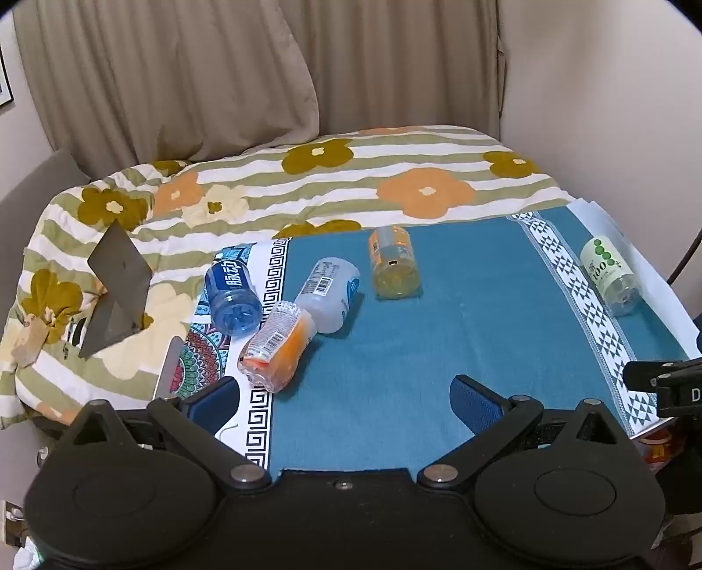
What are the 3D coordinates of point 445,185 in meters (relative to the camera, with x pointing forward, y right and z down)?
(0.925, 0.311, -0.367)

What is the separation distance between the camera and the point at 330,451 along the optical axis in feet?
0.976

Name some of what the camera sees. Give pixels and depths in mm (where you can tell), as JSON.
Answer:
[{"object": "orange cup", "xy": [277, 353], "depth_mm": 318}, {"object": "teal cloth", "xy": [461, 307], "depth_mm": 395}, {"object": "floral striped quilt", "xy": [351, 184], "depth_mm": 975}, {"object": "white cup", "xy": [331, 291], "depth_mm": 361}, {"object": "grey tablet stand", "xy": [116, 289], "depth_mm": 618}, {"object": "green-dotted clear cup", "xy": [610, 274]}]

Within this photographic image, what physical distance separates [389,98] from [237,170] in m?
0.777

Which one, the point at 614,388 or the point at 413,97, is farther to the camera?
the point at 413,97

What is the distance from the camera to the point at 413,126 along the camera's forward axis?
1.293m

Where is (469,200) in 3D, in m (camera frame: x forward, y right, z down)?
(0.859, 0.360, -0.299)

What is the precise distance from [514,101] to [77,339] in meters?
1.839

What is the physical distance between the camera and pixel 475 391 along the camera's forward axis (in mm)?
118

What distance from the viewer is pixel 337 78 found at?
1198 mm

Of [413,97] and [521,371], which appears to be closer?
[521,371]

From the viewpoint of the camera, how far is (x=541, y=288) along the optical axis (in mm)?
397

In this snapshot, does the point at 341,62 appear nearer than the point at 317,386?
No

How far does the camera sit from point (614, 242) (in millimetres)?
392

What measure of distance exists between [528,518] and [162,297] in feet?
2.864

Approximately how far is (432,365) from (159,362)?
0.573 m

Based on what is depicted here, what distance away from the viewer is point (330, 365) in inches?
14.35

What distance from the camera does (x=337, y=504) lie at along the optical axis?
2.09 inches
